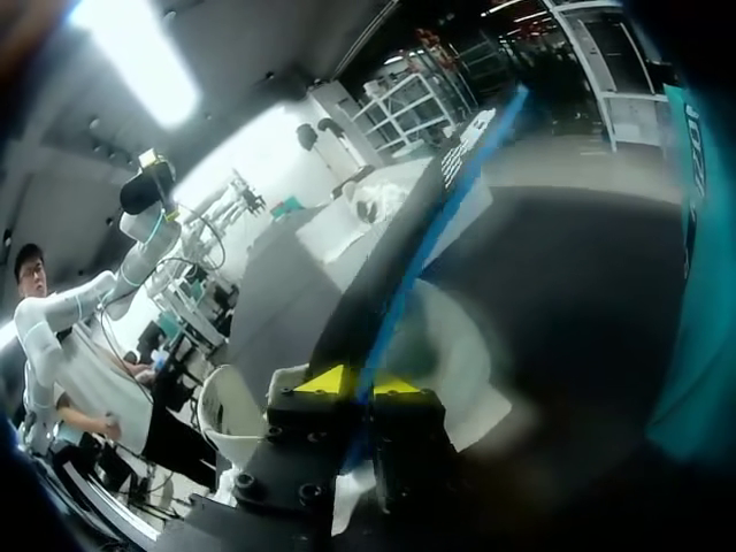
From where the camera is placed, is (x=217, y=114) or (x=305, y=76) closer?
(x=217, y=114)

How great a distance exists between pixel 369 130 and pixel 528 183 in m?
4.627

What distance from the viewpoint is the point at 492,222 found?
1.041 ft

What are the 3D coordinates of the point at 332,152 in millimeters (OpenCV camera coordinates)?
(-525, -2384, 4184)

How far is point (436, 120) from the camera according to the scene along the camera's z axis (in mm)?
2793

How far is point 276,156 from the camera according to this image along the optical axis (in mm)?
3821

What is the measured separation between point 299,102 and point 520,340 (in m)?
5.100

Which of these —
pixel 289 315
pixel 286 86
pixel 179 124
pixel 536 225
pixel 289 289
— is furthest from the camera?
pixel 286 86

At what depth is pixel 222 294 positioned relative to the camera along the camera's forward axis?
3.423m

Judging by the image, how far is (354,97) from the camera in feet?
13.212

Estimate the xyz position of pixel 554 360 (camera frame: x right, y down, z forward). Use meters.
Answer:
(0.153, 0.065, 0.137)

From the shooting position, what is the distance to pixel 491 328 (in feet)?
0.665

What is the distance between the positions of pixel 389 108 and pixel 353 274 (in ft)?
13.416

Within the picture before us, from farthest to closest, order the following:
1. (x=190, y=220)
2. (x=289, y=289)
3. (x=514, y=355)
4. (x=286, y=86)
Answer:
1. (x=286, y=86)
2. (x=190, y=220)
3. (x=289, y=289)
4. (x=514, y=355)

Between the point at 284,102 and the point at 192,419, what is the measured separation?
521.4 centimetres

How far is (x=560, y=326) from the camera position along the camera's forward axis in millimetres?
152

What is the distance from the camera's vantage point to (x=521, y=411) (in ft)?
0.423

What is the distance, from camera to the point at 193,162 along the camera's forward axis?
3.225m

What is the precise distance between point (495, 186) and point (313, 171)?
4314 millimetres

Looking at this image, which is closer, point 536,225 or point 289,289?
point 536,225

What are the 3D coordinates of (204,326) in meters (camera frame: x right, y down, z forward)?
(-1.409, 0.439, 1.835)

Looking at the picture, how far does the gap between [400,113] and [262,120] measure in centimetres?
248.1

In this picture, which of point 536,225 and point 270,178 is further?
point 270,178
